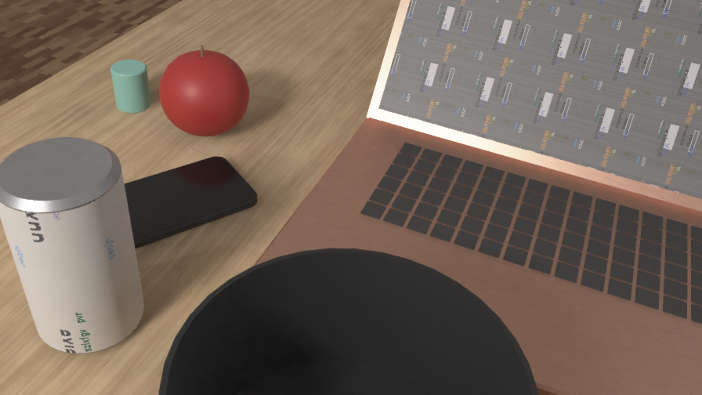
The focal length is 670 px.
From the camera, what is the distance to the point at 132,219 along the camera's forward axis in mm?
500

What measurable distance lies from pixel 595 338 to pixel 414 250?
0.138 m

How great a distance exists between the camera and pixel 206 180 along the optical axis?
21.41 inches

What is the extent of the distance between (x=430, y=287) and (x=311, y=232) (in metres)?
0.156

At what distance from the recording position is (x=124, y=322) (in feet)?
1.352

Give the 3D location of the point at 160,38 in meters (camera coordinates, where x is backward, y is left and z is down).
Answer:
(-0.750, 0.215, -0.179)

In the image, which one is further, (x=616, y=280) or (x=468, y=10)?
(x=468, y=10)

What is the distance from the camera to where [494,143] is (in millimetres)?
603

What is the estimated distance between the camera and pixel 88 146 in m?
0.377

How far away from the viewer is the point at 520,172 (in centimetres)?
58.3

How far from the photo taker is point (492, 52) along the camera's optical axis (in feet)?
1.976

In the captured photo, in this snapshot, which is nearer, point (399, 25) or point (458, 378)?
point (458, 378)

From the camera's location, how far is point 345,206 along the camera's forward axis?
1.727ft

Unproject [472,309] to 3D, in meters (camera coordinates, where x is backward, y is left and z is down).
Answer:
(-0.349, -0.064, 0.059)

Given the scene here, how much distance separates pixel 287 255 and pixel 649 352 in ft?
0.825

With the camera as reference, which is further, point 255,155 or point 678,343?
point 255,155

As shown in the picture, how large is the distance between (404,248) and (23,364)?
0.262 meters
